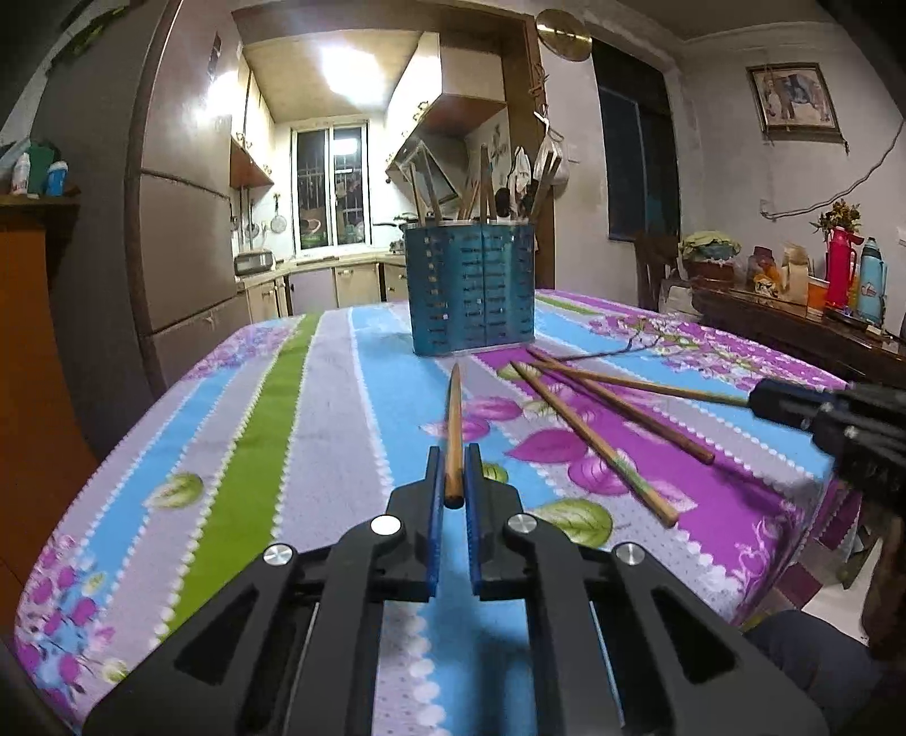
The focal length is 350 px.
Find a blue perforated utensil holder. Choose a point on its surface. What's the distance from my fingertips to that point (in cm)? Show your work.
Where the fingertips would meet: pixel (453, 465), depth ~ 13.1 cm
Blue perforated utensil holder: pixel (470, 277), depth ~ 35.3 cm
Ahead = object depth - fingertip depth = 35.3 - 13.1 = 22.2 cm
Right of the fingertips ~ 1.7 cm
Down from the fingertips ~ -13.6 cm
Straight-line distance = sqrt(ahead**2 + right**2 + down**2) = sqrt(22.2**2 + 1.7**2 + (-13.6)**2) = 26.1 cm
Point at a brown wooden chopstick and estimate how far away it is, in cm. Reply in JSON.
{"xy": [548, 366], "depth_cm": 31.6}
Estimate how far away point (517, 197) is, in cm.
143.1
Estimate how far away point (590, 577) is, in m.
0.061
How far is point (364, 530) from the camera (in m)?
0.074
